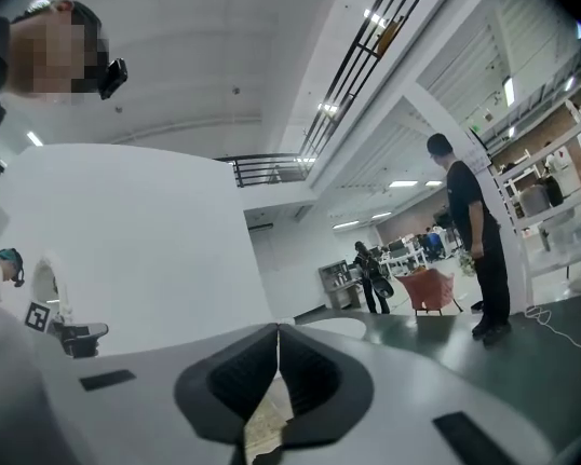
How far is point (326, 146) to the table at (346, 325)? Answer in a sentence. Point (326, 146) and the table at (346, 325) sit about 2.66 meters from each other.
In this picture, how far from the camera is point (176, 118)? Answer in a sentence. The distance between the lens and point (176, 118) is 3.72 meters.
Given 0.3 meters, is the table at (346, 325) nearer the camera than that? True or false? False
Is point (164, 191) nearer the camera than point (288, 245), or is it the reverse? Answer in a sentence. Of point (164, 191) and point (288, 245), the shallower in depth is point (164, 191).
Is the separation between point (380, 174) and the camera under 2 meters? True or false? False
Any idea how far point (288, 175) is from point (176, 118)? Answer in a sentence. From point (288, 175) to point (176, 118) it is 3.98 meters.
